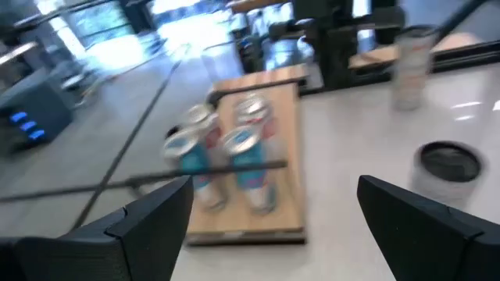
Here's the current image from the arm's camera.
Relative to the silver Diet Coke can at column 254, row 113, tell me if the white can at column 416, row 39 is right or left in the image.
right
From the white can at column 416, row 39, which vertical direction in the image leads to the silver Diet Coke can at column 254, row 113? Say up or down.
down
